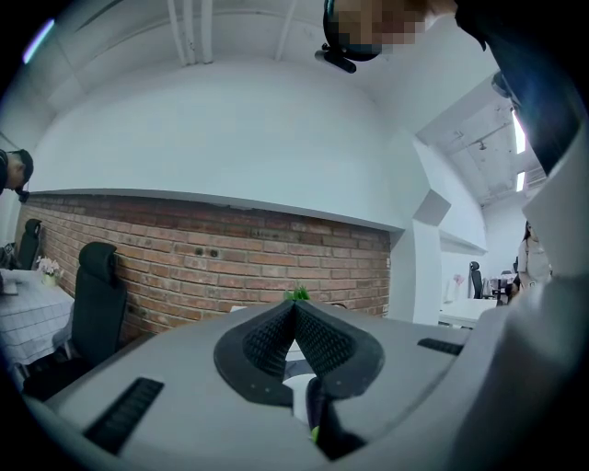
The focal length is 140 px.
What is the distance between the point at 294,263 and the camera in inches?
25.93

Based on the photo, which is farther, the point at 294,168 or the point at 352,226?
the point at 352,226

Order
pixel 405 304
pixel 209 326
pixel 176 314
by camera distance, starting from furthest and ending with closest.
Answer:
1. pixel 405 304
2. pixel 176 314
3. pixel 209 326

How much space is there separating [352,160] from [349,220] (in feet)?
1.185

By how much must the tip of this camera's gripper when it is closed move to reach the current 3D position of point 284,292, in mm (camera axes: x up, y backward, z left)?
(-224, -507, 51)

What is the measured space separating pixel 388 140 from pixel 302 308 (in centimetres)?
136.5

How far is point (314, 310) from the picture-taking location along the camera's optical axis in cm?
8.9

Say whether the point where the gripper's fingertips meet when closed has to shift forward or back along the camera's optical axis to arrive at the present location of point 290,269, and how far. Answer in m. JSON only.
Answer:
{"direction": "forward", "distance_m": 0.537}

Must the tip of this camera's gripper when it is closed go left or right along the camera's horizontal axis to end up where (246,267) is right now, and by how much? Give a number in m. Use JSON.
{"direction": "left", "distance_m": 0.223}

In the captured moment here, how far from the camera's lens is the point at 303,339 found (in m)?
0.090

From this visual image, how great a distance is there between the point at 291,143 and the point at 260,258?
57.7 centimetres

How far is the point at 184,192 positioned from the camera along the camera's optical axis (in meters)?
0.458

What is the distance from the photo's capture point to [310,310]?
90mm

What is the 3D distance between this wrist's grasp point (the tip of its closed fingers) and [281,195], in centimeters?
49.7

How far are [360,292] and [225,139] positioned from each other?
42.20 inches

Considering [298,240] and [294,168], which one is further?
[298,240]

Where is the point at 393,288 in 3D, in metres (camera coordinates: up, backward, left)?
(-0.362, -0.767, -0.655)

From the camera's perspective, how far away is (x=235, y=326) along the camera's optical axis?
0.066 meters

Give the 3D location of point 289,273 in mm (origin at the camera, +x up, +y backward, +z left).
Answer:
(-190, -642, 22)

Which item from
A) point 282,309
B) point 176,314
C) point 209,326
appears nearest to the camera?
point 209,326

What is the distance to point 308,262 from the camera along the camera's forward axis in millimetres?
679

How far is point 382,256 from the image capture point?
2.682 ft

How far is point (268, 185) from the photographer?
0.549 metres

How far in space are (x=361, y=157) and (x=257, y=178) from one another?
64.6 centimetres

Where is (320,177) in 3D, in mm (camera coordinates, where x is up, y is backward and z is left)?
(271, -626, -126)

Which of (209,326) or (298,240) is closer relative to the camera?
(209,326)

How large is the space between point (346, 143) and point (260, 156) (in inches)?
21.17
